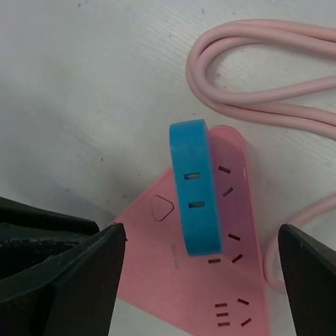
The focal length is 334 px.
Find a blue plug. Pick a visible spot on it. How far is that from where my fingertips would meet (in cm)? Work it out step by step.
Where the fingertips would meet: at (201, 232), depth ≈ 14.9 cm
Blue plug: at (196, 187), depth ≈ 14.3 cm
Forward = object depth - fingertip depth = 14.3 - 14.9 = -0.6 cm
Right of the fingertips ≈ -0.2 cm
Down from the fingertips ≈ -2.0 cm
Straight-line distance = √(forward² + right² + down²) = √((-0.6)² + (-0.2)² + (-2.0)²) = 2.1 cm
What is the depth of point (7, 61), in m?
0.260
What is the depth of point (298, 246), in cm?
11.9
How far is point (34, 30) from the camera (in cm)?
25.1
